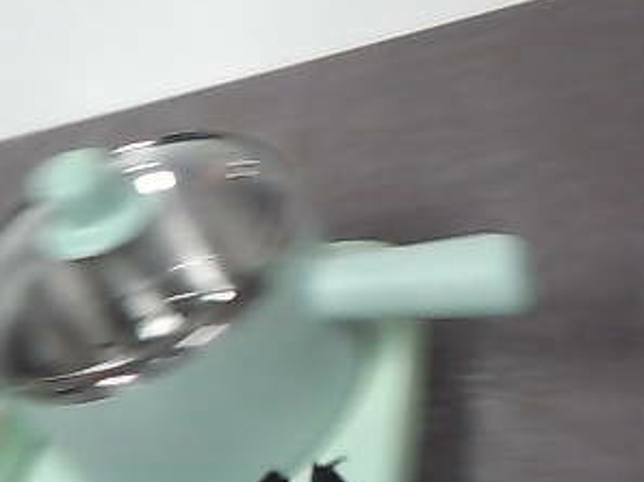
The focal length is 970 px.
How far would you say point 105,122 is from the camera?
859mm

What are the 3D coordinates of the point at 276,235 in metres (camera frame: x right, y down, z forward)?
(-0.017, -0.002, 0.373)

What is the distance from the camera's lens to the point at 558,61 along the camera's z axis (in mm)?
671

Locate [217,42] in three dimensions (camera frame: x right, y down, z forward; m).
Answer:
(-0.087, -0.166, 0.822)

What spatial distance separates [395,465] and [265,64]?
1.649 feet

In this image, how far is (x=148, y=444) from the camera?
371mm

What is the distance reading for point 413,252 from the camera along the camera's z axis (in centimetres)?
37.9

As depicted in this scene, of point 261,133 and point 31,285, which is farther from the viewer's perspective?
point 261,133

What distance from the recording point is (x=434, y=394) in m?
0.48

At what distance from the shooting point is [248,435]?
381mm

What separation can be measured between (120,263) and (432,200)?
0.25 metres

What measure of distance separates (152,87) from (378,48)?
21.1cm

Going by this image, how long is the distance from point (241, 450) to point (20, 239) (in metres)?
0.14

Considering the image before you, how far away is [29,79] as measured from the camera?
87.3 cm

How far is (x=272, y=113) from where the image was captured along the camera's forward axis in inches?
29.91

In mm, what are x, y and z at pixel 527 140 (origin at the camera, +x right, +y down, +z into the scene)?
(128, -63, 615)

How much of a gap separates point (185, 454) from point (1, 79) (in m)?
0.60

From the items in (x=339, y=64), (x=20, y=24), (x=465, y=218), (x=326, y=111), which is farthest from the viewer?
(x=20, y=24)

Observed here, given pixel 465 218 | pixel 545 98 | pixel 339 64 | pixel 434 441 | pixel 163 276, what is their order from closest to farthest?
pixel 163 276
pixel 434 441
pixel 465 218
pixel 545 98
pixel 339 64

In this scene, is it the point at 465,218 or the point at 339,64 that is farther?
the point at 339,64

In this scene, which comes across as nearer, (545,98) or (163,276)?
(163,276)

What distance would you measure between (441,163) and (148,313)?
0.27 m

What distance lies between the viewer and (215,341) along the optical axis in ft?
1.16
